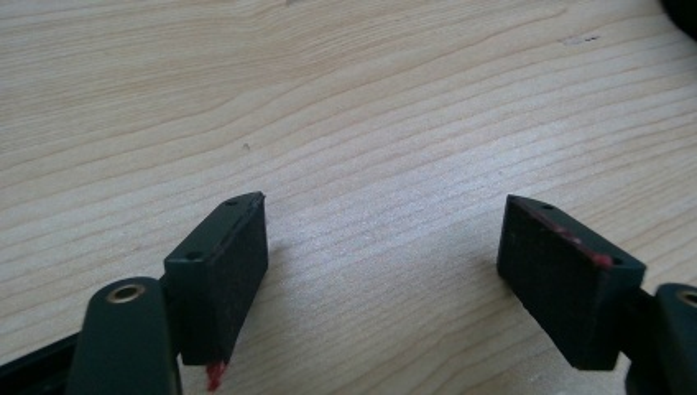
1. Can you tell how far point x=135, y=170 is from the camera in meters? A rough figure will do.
0.15 m.
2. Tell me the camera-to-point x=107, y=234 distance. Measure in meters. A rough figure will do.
0.14 m.
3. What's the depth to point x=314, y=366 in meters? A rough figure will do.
0.13 m.
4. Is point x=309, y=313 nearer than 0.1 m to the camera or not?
No.
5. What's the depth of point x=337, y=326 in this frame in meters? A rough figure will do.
0.13 m.
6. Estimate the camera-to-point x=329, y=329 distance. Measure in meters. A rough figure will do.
0.13 m.
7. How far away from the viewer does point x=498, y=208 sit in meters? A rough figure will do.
0.17 m.
